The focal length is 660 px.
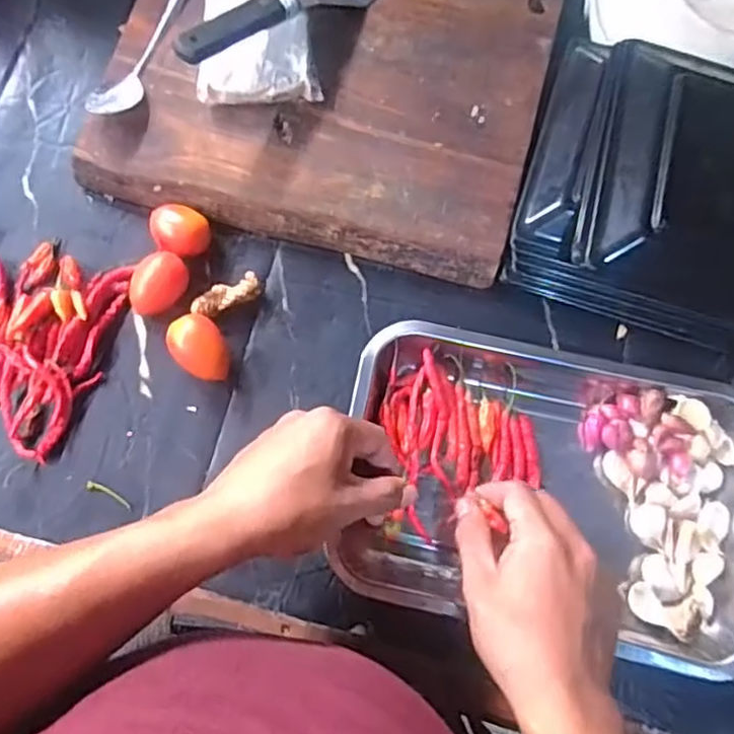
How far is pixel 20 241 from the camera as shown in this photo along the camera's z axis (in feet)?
1.803

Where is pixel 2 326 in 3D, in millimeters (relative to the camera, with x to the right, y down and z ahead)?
(-301, -33, 523)

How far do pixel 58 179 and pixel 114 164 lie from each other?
7.0cm

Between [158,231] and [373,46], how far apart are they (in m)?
0.250

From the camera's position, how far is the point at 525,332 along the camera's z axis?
1.829ft

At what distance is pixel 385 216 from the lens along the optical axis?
0.539 m

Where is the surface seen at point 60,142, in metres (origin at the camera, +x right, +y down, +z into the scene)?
(-0.283, -0.207, 0.581)

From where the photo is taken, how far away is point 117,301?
536 mm

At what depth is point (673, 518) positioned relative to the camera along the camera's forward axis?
515 millimetres

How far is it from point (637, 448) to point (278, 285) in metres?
0.306

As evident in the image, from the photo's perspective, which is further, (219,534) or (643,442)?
(643,442)

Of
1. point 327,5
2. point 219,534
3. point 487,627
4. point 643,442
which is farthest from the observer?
point 327,5

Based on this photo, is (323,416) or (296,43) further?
(296,43)

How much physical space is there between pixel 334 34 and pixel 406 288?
0.760 feet

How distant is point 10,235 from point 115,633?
1.214 feet

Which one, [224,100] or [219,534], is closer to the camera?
[219,534]

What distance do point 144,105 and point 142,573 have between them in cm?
40.4

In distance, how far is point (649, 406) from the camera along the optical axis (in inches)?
20.15

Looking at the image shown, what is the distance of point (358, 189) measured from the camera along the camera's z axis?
54.2 centimetres

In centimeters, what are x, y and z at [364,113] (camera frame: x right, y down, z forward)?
(-0.3, -21.7, 55.7)

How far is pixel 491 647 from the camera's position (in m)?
0.410

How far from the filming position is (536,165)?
53.3cm

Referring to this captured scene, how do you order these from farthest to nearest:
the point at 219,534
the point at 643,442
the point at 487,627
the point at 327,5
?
the point at 327,5, the point at 643,442, the point at 487,627, the point at 219,534
